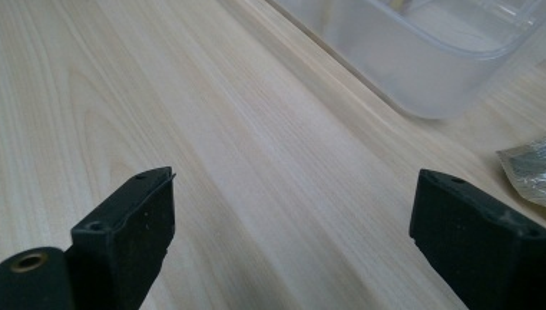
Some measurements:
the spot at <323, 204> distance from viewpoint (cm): 14.5
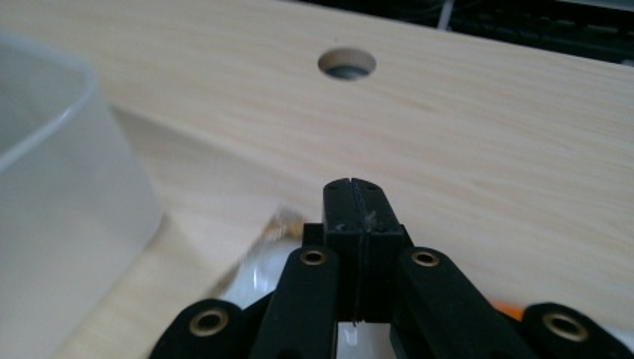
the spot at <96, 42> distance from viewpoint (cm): 31.1
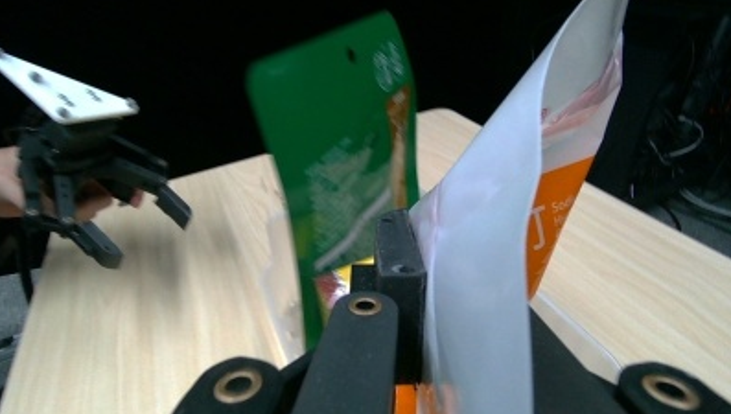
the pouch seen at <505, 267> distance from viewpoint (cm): 5.8
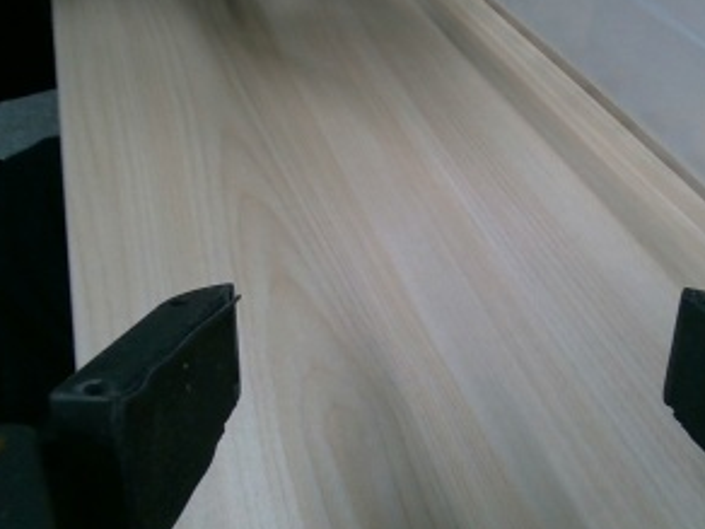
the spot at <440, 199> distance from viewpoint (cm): 19.1
